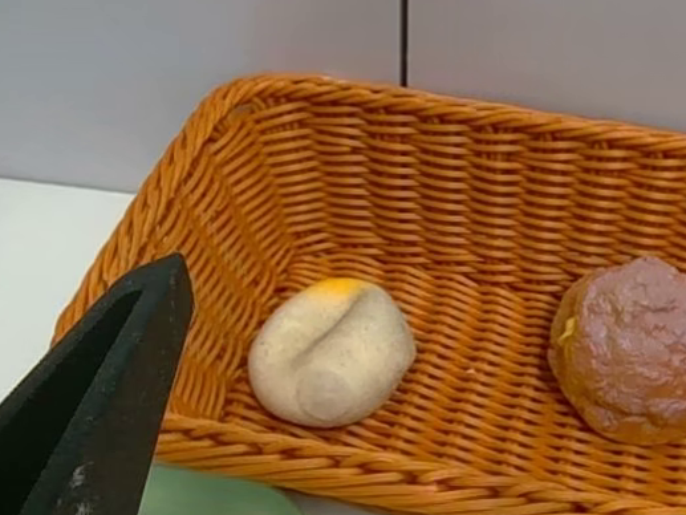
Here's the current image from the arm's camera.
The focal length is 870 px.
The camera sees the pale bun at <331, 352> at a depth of 33.7 cm.
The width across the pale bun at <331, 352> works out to 6.7 cm.
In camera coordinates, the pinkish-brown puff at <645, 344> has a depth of 32.6 cm.
